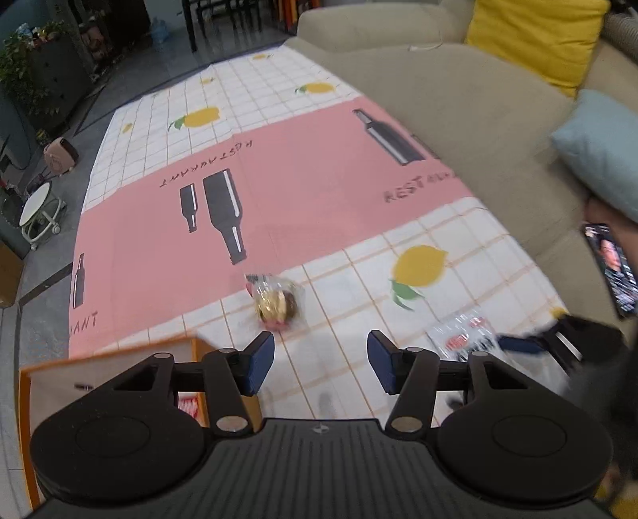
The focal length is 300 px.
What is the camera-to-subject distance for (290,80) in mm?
555

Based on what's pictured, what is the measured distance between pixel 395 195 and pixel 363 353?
0.642 ft

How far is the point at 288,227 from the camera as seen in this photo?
340 millimetres

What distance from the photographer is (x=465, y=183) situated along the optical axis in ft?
1.18

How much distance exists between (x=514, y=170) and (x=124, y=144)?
0.75m

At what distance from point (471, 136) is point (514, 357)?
0.35 metres

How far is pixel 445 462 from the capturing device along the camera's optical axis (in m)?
0.04

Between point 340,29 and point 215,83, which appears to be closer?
point 215,83

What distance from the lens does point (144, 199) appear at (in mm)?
399

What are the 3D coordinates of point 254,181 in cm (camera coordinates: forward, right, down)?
(38.6, -8.9, -11.5)

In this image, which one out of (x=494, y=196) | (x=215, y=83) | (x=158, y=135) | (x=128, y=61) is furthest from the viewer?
(x=128, y=61)

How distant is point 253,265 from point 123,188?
32.0cm

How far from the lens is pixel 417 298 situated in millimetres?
280

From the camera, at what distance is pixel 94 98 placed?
6.740 feet

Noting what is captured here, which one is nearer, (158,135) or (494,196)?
(494,196)

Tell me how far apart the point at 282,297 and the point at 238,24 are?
374.7cm

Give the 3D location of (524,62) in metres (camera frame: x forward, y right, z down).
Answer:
(0.546, 0.588, -0.588)

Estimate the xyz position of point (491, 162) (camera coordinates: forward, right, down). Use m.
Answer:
(0.378, 0.260, -0.158)

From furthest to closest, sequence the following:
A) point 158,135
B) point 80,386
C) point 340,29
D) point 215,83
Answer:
point 340,29 → point 215,83 → point 158,135 → point 80,386

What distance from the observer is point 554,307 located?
25.2cm

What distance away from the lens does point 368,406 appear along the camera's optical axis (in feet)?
0.77

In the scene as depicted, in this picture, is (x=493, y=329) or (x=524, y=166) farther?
(x=524, y=166)

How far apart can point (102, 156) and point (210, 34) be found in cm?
334.3
